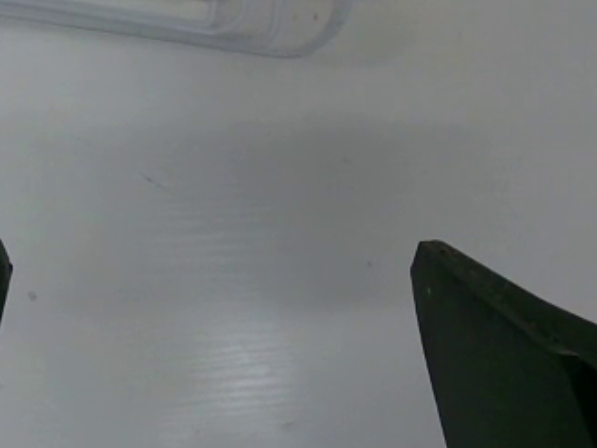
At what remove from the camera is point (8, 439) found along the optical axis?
311 millimetres

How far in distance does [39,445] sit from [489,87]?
0.273 meters

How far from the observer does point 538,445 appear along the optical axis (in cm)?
9.1

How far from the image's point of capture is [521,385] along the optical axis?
9.5 centimetres

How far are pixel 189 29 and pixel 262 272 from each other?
117 mm

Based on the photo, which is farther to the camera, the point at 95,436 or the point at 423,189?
the point at 423,189

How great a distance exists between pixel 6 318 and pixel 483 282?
0.241m

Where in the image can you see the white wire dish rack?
(274, 6)

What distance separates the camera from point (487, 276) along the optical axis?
123 millimetres

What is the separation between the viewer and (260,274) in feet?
1.108

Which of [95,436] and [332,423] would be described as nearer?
[95,436]

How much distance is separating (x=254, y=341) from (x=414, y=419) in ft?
0.331

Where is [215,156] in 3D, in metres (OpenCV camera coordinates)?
(-0.038, -0.030, 0.319)

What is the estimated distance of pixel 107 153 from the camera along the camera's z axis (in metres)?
0.302

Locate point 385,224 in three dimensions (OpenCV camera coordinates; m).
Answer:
(0.042, -0.001, 0.356)

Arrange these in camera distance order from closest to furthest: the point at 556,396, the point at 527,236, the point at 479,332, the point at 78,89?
the point at 556,396 < the point at 479,332 < the point at 78,89 < the point at 527,236

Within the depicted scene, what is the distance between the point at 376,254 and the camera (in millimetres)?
358

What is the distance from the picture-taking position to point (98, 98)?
0.970ft
